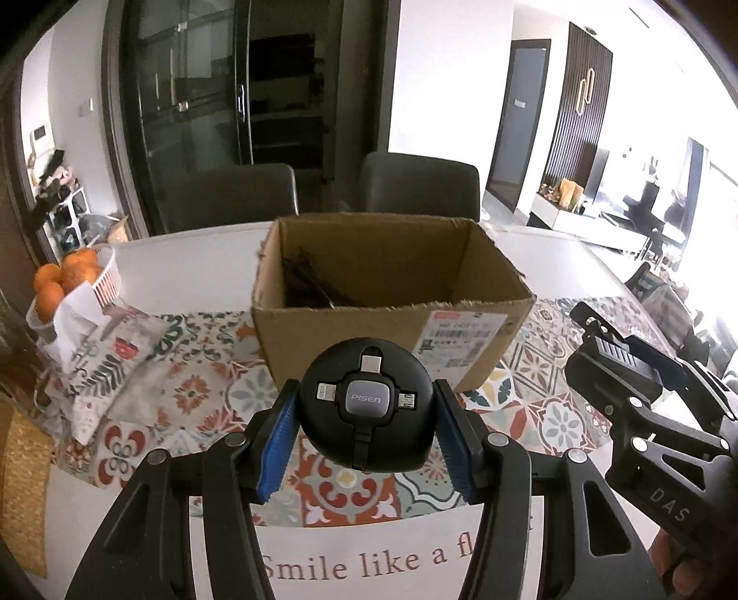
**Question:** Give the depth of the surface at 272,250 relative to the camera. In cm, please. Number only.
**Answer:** 27.0

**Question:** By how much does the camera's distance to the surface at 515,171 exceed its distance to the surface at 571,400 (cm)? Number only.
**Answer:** 270.9

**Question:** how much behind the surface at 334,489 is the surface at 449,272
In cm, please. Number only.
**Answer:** 13.1

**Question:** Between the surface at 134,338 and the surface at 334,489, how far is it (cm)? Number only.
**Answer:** 32.2

